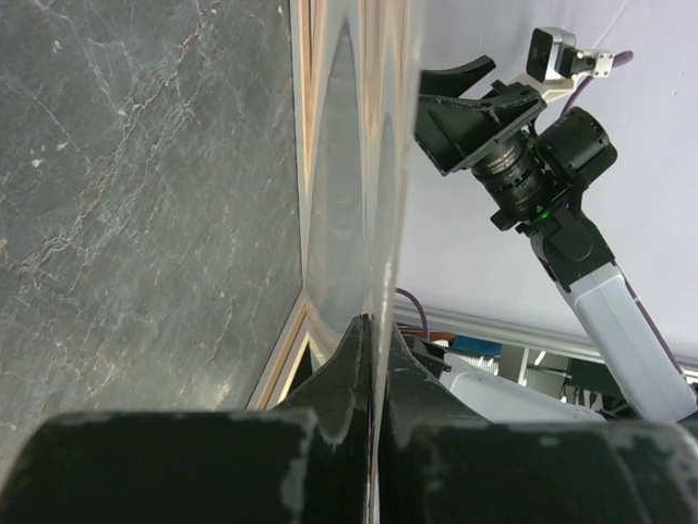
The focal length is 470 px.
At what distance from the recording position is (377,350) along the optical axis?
0.108 metres

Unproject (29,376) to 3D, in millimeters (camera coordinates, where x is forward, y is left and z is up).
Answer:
(157, 102, -37)

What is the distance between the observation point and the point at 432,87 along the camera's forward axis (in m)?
0.453

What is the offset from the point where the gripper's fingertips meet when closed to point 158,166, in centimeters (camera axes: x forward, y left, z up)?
(5.5, 8.8, 5.9)

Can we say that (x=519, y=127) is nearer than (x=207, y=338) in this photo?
No

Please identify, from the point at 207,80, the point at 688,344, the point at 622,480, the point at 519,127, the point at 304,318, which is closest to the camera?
the point at 622,480

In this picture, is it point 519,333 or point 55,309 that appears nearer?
point 55,309

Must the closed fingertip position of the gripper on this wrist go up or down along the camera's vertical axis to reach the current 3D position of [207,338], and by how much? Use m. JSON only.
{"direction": "down", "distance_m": 0.026}

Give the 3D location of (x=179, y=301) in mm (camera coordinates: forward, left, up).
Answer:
(242, 84, -20)

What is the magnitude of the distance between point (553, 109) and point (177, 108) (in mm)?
508

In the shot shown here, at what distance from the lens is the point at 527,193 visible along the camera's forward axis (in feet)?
1.484

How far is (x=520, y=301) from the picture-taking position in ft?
2.732

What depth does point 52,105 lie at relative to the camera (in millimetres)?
147

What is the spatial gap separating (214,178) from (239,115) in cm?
4.2

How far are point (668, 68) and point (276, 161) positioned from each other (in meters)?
0.476

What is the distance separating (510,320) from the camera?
87.0 centimetres

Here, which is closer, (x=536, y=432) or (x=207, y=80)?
(x=536, y=432)

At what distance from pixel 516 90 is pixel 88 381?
1.280 feet

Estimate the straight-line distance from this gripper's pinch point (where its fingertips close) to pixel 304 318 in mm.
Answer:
332

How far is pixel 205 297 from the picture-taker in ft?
0.887

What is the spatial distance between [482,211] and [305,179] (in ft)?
1.320

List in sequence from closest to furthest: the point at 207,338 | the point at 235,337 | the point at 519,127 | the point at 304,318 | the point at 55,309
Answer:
the point at 55,309 < the point at 207,338 < the point at 235,337 < the point at 519,127 < the point at 304,318

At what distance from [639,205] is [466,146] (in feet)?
1.272

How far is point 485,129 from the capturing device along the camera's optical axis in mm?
393

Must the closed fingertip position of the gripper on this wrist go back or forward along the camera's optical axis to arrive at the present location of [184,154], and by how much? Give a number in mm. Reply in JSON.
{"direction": "forward", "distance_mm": 74}

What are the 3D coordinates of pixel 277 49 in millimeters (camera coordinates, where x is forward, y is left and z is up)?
(305, 45, 135)

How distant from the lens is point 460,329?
34.93 inches
